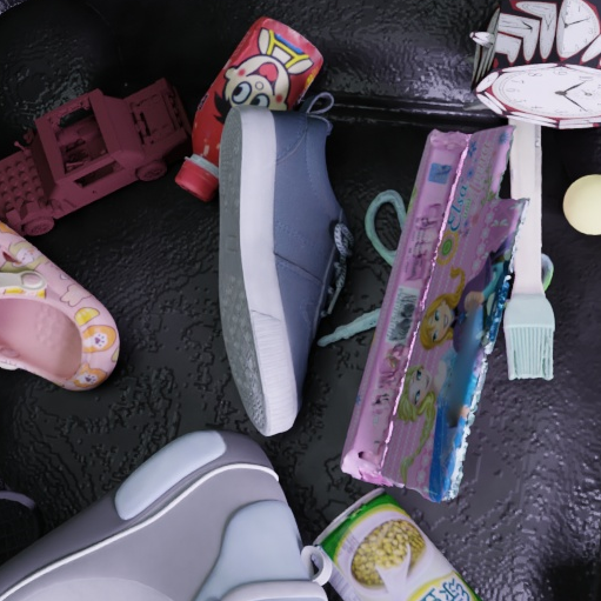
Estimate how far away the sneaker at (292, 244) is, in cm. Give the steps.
Edges: (283, 110), (283, 432)
Actual span across the line of sight ≈ 22.4 cm
Span in the image = 432 - 110 = 322 px
Focal length ≈ 1080 px
Depth = focal length · actual span / span in the image = 1080 · 22.4 / 322 = 75.1 cm
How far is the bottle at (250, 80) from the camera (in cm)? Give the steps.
Edges: (300, 33), (189, 192)
Actual span across the line of sight ≈ 14.4 cm
Span in the image = √((300 - 189)² + (192 - 33)²) = 194 px
Depth = focal length · actual span / span in the image = 1080 · 14.4 / 194 = 80.2 cm
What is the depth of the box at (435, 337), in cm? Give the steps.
Edges: (492, 127), (399, 487)
Actual span across the line of sight ≈ 23.0 cm
Span in the image = √((492 - 399)² + (487 - 127)²) = 372 px
Depth = focal length · actual span / span in the image = 1080 · 23.0 / 372 = 66.8 cm
